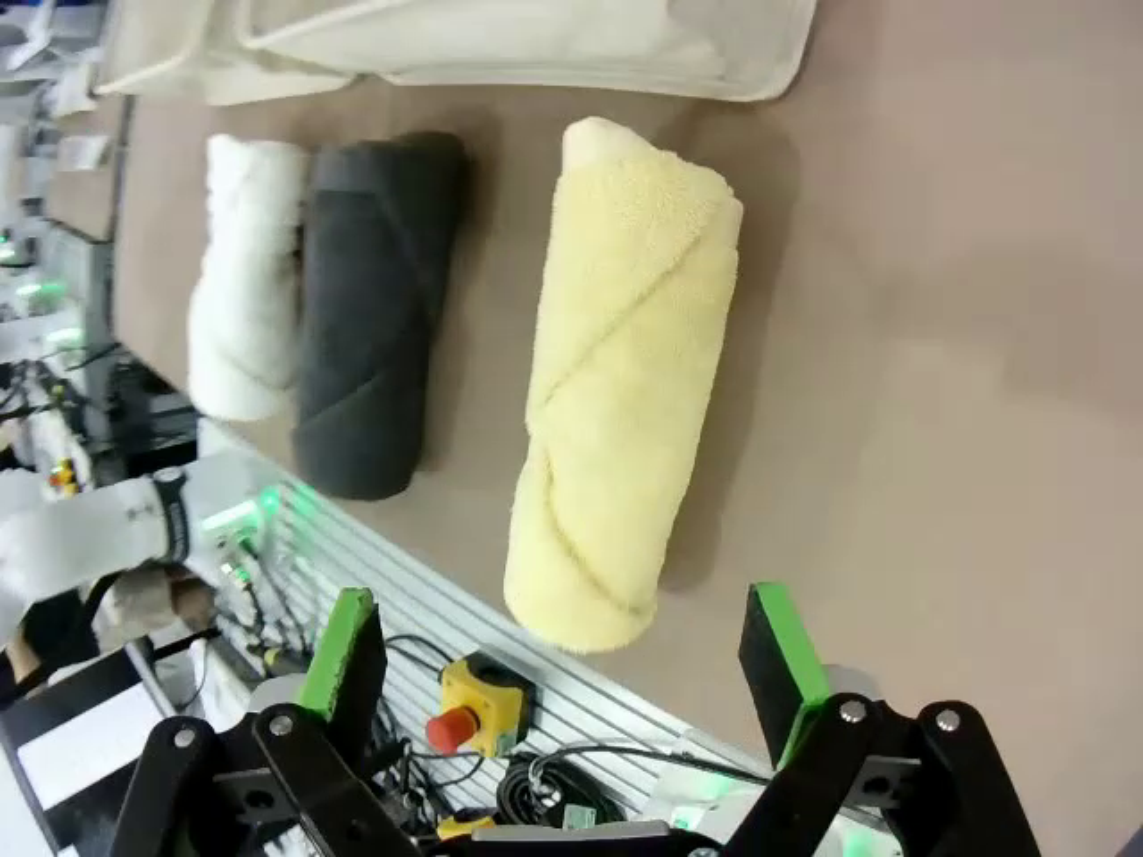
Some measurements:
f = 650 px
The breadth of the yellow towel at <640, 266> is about 74mm.
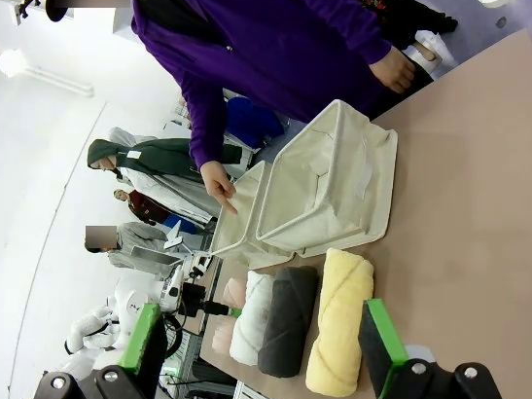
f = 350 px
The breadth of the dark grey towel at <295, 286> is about 81mm.
